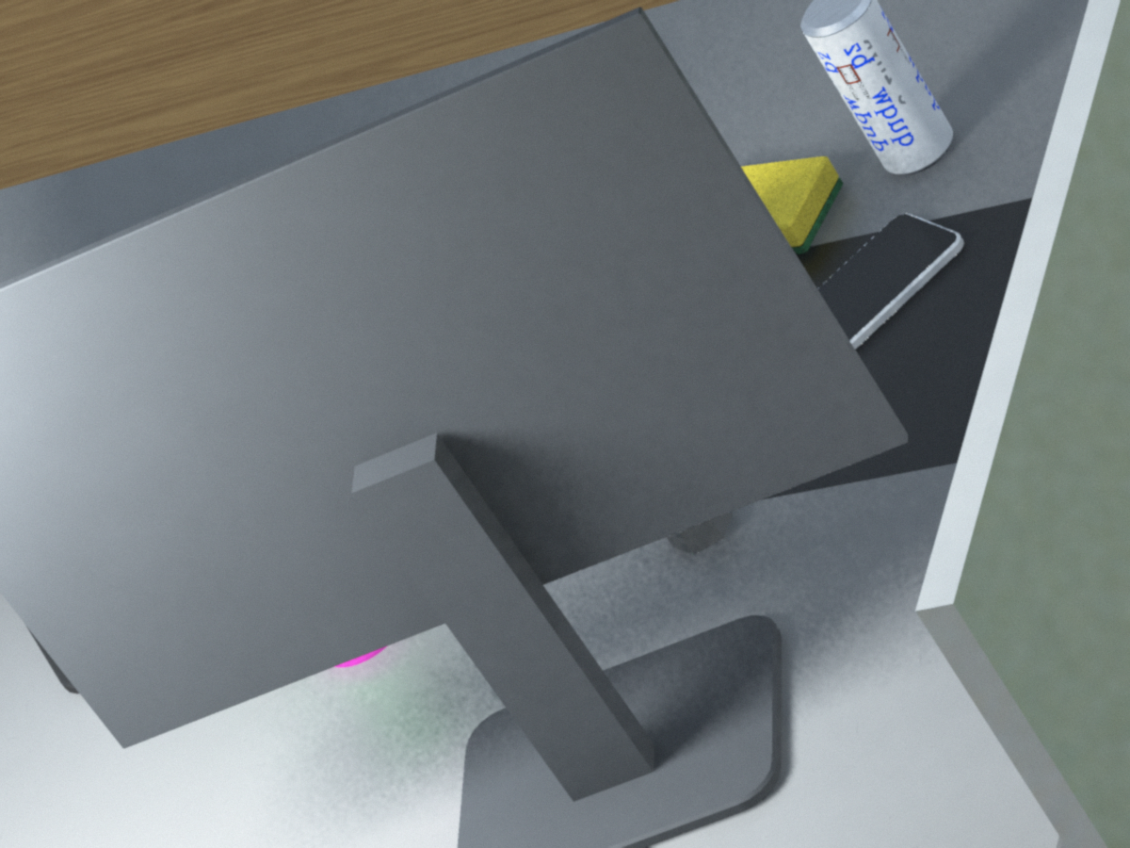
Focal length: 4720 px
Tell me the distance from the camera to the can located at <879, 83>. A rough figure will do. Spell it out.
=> three hundred seventeen centimetres
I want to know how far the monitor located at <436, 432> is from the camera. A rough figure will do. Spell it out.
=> two hundred seventy-four centimetres
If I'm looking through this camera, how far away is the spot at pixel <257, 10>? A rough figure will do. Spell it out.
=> five hundred fifty-nine centimetres
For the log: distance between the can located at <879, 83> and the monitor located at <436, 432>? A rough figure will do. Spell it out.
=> fifty-seven centimetres
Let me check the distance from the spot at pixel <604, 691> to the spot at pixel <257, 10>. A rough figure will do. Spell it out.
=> two hundred eighty-six centimetres
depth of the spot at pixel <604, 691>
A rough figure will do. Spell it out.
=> two hundred eighty-three centimetres
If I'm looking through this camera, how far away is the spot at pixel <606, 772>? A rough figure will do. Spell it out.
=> two hundred eighty-six centimetres
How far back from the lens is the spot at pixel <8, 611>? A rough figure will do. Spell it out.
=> three hundred thirty-nine centimetres
